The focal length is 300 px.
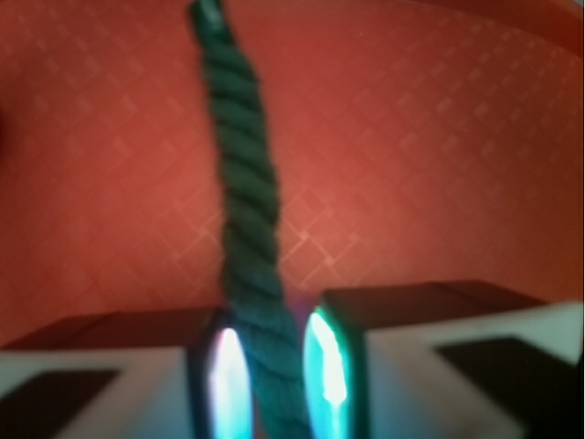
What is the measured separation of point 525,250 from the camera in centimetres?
7.8

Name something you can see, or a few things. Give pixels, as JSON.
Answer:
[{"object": "rope", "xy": [249, 228]}]
